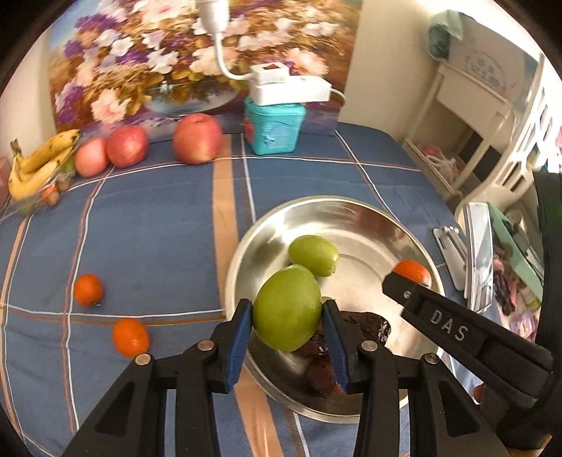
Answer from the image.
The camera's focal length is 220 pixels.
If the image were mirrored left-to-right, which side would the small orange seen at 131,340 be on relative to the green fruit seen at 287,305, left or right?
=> right
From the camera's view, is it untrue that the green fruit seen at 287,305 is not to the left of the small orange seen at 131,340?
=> no
